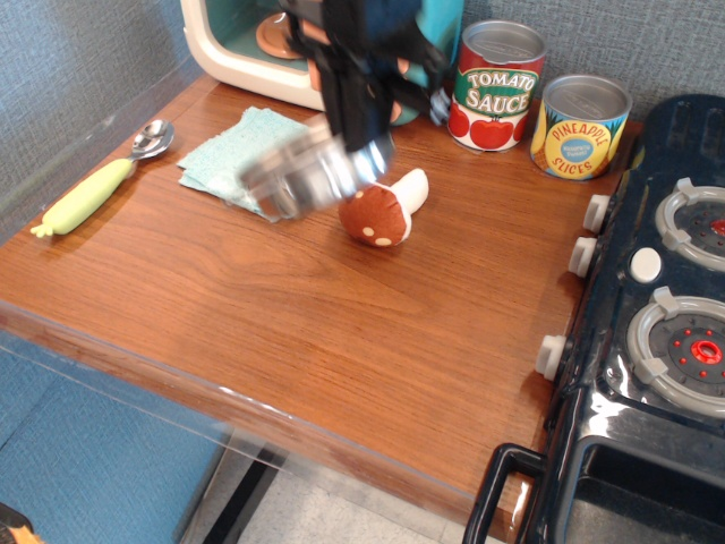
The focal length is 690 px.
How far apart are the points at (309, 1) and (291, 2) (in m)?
0.009
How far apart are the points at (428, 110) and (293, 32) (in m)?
0.093
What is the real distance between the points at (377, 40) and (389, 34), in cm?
0.7
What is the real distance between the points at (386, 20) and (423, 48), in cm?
2.3
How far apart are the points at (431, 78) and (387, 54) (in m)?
0.023
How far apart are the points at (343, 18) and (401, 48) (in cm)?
3.0
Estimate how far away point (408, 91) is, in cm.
33.0
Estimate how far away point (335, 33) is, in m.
0.332
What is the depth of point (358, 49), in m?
0.327
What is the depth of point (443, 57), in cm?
31.4
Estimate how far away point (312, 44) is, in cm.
36.2
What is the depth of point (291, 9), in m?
0.351
